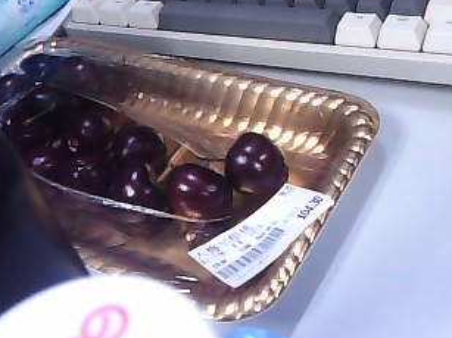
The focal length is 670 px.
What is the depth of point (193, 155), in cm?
35.4
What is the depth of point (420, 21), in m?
0.34
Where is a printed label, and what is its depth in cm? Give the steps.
Location: (243, 249)
Endpoints: (211, 271), (321, 194)
Apparent size = √((321 - 211)² + (271 - 194)²) = 134 px
Real size ≈ 5.8 cm
Distance = focal length × real size / apparent size = 670 × 5.8 / 134 = 29.0 cm
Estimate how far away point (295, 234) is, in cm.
27.8
